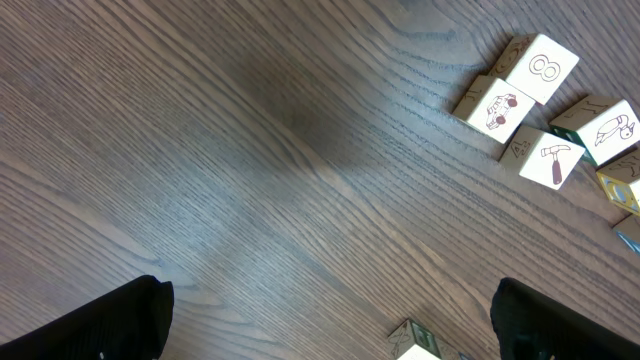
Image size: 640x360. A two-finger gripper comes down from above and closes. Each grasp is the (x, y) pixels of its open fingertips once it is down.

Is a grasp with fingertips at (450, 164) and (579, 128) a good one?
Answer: No

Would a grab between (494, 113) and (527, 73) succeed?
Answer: No

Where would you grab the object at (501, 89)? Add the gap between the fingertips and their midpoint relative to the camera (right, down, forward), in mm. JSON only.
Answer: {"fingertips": [[453, 72], [548, 104]], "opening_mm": 69, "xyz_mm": [119, -61, 213]}

